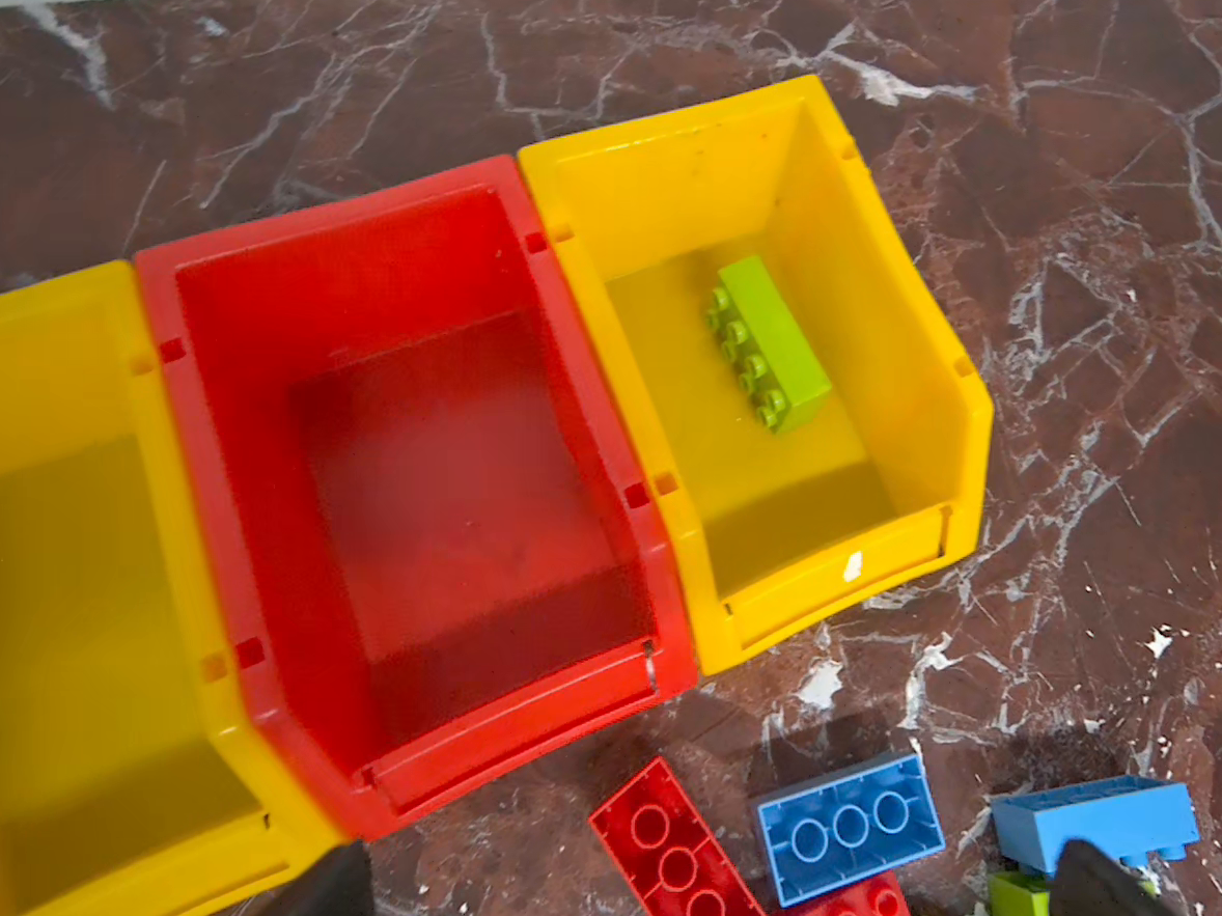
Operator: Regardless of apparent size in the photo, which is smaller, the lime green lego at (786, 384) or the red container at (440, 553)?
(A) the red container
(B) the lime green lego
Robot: B
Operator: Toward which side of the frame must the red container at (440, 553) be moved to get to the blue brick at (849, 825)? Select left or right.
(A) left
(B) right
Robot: B
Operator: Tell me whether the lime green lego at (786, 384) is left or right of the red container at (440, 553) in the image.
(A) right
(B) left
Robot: A
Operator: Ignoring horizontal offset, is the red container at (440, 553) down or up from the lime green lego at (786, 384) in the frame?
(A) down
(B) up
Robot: A
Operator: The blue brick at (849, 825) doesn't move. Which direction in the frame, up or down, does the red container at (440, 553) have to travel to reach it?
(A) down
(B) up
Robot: A
